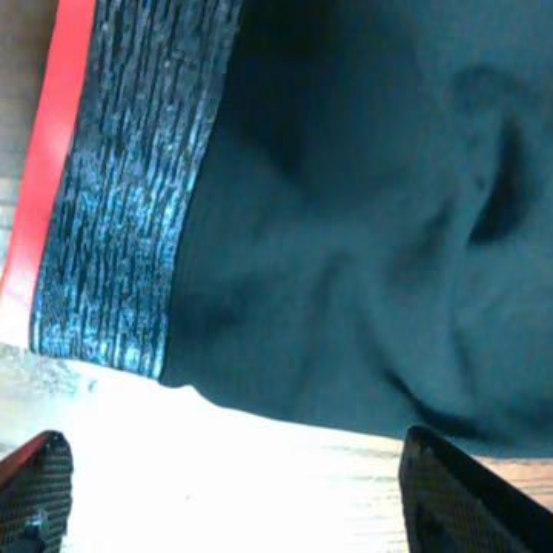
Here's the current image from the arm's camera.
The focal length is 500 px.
How far must I translate sideways so my jaws align with the dark cloth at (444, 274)?
A) left: 7.5 cm
B) right: 7.5 cm
-> B
Still short of the dark cloth after the jaws advance 6 cm straight ahead?
A) Yes
B) No
-> A
